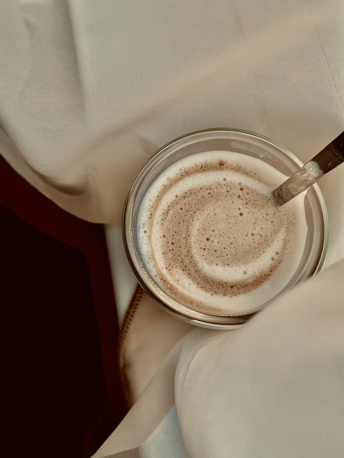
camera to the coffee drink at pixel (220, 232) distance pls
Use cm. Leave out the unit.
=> 25.9
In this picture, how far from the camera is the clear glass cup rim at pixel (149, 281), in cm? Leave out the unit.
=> 25.2
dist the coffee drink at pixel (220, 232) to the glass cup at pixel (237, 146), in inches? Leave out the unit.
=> 1.5
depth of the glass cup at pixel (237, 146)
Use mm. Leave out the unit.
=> 260
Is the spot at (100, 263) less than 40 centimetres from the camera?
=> yes
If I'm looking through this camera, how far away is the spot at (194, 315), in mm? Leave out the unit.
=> 249
